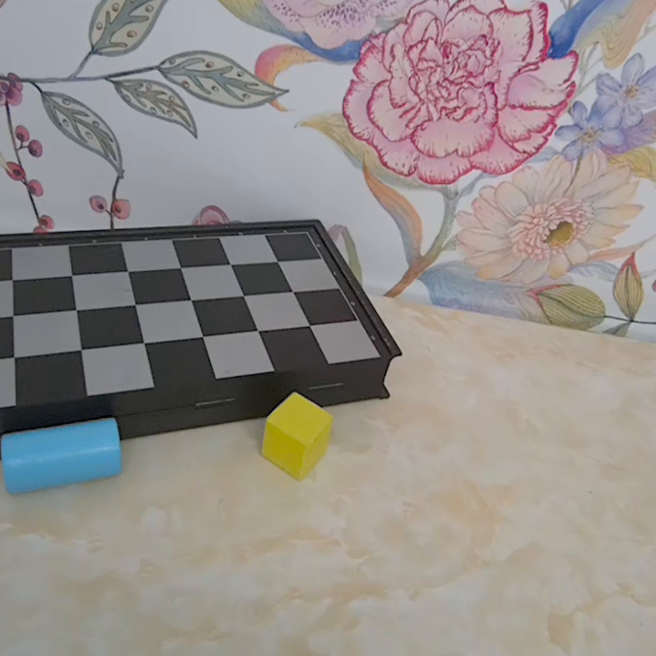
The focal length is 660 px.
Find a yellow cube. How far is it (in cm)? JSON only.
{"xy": [297, 431], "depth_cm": 36.6}
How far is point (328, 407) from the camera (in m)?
0.426
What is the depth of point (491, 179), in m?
0.498
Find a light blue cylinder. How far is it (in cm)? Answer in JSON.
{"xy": [57, 456], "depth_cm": 33.5}
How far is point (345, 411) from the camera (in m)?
0.425
